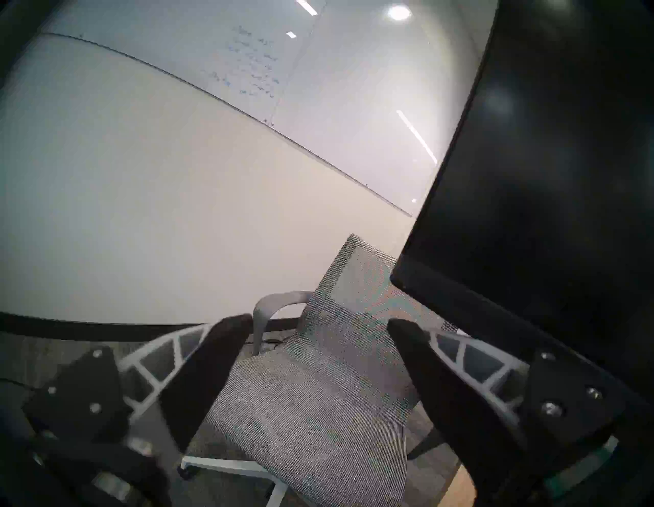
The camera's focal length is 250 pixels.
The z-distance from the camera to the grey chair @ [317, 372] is 80.9 cm.
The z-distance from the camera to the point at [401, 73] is 155.7 cm.
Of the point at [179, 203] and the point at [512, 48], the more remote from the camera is the point at [179, 203].
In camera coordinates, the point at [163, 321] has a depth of 123.1 cm.
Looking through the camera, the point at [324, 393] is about 72.6 cm away.
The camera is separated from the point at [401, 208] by 222.5 cm.
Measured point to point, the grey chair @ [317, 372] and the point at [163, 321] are 94.0 cm apart.
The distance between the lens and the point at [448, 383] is 6.8 cm.
